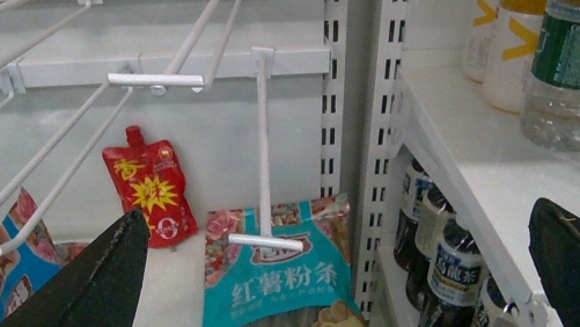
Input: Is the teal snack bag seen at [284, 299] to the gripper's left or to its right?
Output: left
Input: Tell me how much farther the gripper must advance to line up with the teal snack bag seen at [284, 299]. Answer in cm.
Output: 26.4 centimeters
